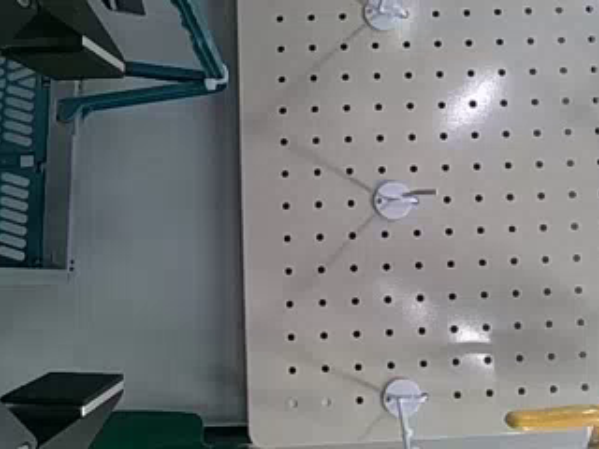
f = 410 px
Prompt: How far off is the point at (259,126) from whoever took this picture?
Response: 36.9 cm

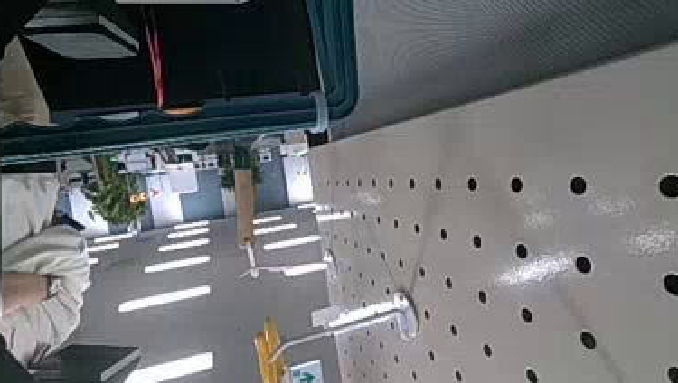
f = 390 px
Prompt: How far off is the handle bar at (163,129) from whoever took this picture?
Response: 14.3 cm

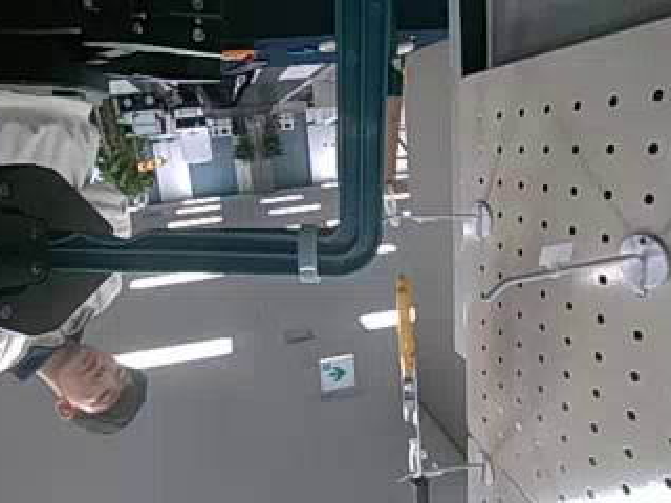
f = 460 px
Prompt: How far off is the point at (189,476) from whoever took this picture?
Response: 264.3 cm

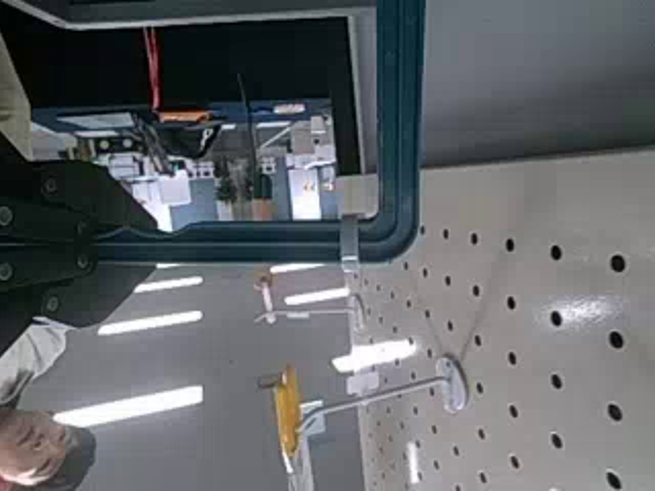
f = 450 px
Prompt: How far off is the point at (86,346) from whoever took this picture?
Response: 382.0 cm

